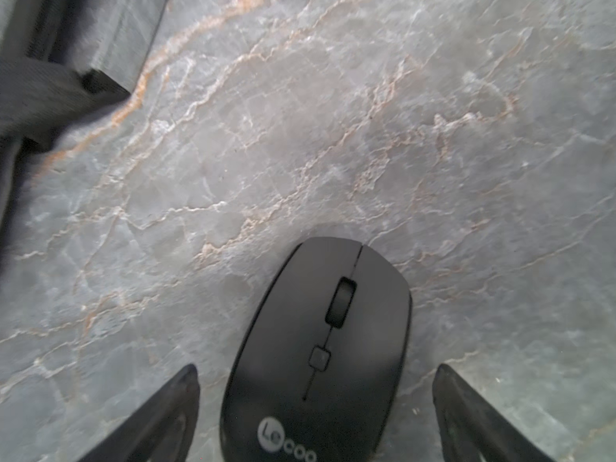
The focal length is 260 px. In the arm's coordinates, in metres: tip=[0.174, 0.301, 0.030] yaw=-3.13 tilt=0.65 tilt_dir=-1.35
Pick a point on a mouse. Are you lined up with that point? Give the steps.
Mouse: at (318, 359)
Where the gripper would land if it went straight down: (313, 383)
Gap right in the picture: about 0.003 m
Gap up in the picture: about 0.009 m
Picture right, in the arm's axes = (cos(yaw), sin(yaw)) = (cos(-3.13), sin(-3.13)) = (-1.000, -0.012)
Picture up, in the arm's axes = (-sin(yaw), cos(yaw)) = (0.012, -1.000)
Move = gap right * picture right + gap up * picture up = 0.003 * (-1.000, -0.012) + 0.009 * (0.012, -1.000) = (-0.003, -0.009) m
Target = tip + move = (0.174, 0.301) + (-0.003, -0.009) = (0.171, 0.292) m
Length of the move = sqrt((-0.003)^2 + (-0.009)^2) = 0.009 m
Lined up (within 0.02 m)? 0.009 < 0.02, so yes
